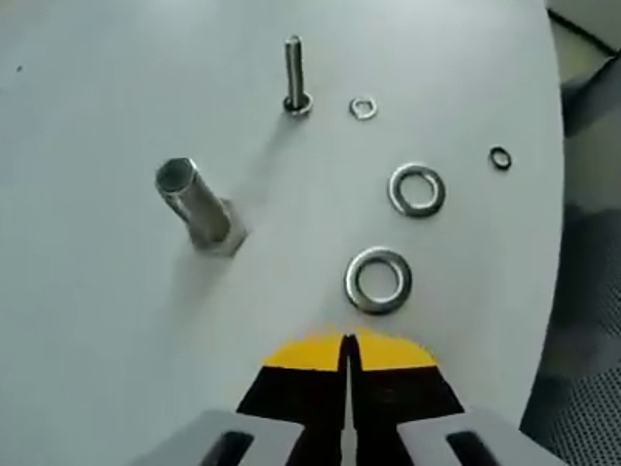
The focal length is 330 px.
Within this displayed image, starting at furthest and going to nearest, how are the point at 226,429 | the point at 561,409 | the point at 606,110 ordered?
the point at 606,110 → the point at 561,409 → the point at 226,429

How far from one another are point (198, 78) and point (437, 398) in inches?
9.89

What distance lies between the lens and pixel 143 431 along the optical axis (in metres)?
0.146

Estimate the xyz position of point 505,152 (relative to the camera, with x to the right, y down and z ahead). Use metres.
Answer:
(0.137, -0.054, 0.196)

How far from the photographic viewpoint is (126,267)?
0.582ft

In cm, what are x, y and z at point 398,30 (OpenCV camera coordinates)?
(7.5, -17.7, 24.1)

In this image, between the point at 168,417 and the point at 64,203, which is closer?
the point at 168,417

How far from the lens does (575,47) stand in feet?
4.145

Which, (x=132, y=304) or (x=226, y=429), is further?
(x=132, y=304)

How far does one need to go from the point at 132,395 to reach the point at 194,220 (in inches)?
4.47

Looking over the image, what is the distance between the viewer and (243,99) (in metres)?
0.215

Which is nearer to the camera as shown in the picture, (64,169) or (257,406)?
(257,406)

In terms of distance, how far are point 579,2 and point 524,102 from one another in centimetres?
216.4

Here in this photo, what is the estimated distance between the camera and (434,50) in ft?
0.760

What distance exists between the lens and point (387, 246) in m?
0.179

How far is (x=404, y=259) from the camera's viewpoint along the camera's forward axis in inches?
6.93

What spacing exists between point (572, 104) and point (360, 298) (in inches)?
10.63

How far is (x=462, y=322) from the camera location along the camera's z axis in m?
0.164

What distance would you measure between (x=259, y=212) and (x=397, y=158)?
0.091 metres

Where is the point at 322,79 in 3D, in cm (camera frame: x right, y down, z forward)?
(0.8, -11.1, 22.0)

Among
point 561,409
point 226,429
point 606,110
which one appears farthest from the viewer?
point 606,110

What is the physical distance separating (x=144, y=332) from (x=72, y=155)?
0.500ft

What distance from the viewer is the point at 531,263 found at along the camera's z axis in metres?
0.172
